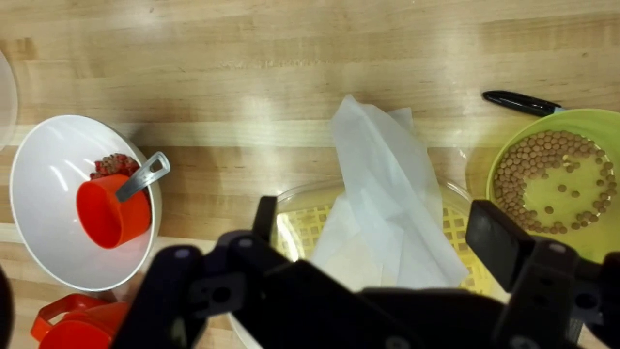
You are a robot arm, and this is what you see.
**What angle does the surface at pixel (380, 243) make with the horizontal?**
37°

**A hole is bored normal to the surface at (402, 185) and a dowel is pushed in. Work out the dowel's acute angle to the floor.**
44°

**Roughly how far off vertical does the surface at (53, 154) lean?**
30°

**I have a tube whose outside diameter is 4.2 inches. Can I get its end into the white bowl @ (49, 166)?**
Yep

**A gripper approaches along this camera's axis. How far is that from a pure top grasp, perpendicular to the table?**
17°

